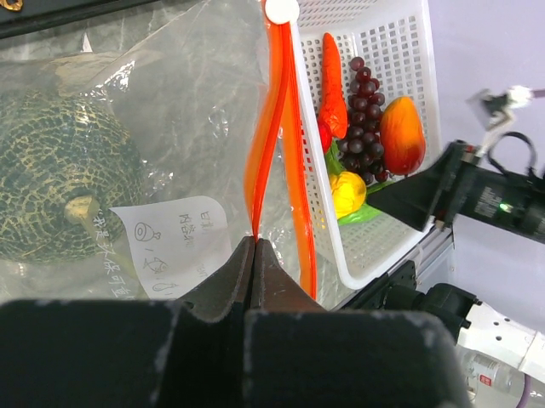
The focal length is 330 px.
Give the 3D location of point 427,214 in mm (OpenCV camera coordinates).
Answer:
(167, 9, 356)

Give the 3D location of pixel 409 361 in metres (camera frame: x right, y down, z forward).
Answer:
(0.013, 0.014, 0.030)

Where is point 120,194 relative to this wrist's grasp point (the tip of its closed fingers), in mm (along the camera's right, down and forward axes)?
(-140, -29, 171)

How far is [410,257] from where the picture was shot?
2.242 feet

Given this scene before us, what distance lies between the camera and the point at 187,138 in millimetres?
358

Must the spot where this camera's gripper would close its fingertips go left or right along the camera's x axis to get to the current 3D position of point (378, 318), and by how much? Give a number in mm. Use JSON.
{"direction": "right", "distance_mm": 16}

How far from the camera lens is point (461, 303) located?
0.52 metres

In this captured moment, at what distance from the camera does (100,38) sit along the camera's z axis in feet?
0.97

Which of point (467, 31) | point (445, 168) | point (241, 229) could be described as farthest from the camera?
point (467, 31)

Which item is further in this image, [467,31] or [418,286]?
[418,286]

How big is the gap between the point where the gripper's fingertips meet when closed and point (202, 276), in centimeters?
25.5

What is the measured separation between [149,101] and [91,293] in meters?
0.19

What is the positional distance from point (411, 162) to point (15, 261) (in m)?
0.46

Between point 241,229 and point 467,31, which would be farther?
point 467,31

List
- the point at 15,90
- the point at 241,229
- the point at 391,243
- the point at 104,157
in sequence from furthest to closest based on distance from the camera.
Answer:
1. the point at 391,243
2. the point at 241,229
3. the point at 104,157
4. the point at 15,90

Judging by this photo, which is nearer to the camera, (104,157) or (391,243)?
(104,157)

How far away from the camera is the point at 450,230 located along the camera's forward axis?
79.9 cm

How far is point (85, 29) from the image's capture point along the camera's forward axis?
28.9 centimetres

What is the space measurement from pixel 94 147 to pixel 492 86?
0.68 metres

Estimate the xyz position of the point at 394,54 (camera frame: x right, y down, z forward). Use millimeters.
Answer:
(179, -220, 480)

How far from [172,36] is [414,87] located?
1.115ft

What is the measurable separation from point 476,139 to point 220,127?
0.57 meters

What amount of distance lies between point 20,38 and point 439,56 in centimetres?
69.9

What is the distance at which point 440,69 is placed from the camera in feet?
2.22

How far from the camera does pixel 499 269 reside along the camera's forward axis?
753mm

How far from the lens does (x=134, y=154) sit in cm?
32.5

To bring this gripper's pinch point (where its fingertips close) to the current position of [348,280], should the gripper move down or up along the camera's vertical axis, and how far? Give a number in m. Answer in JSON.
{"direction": "down", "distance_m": 0.068}
